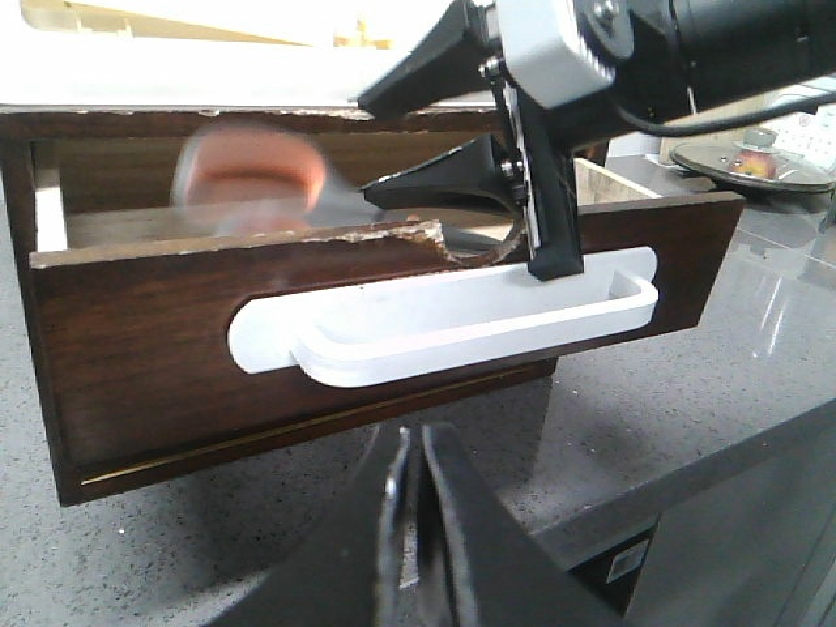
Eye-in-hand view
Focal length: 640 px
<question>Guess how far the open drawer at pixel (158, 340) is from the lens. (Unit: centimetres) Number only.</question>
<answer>21.9</answer>
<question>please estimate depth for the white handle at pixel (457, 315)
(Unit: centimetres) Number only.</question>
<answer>25.9</answer>
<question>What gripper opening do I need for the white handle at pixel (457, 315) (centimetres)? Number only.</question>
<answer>3.7</answer>
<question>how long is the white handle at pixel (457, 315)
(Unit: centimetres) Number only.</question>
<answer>17.9</answer>
